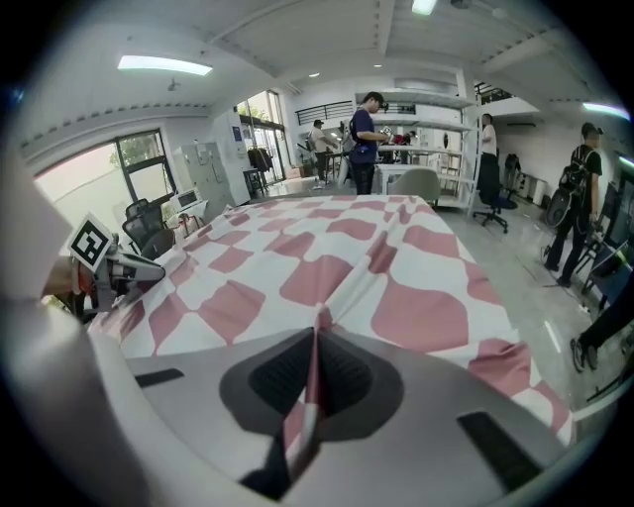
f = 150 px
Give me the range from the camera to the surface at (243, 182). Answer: 333.4cm
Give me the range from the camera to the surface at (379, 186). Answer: 155.1cm
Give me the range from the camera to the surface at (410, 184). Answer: 101.4cm
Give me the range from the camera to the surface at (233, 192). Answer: 309.2cm
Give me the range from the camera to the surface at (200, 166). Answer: 219.1cm
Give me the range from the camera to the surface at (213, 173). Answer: 250.6cm
